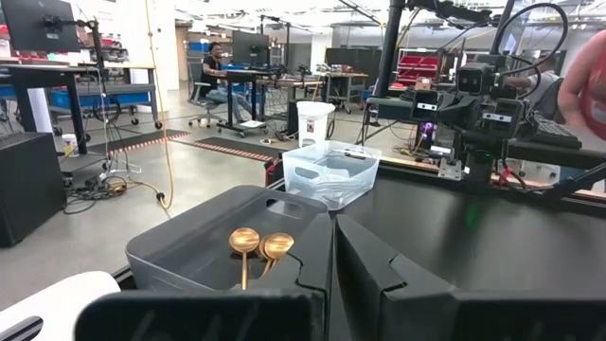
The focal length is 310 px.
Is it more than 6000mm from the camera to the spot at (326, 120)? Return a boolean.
false
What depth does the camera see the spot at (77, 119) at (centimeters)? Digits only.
291.4
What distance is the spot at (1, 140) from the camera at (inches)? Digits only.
71.2
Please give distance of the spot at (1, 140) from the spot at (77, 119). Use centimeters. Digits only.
121.4
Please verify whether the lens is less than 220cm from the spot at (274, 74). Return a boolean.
false
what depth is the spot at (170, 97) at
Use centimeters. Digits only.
542.5
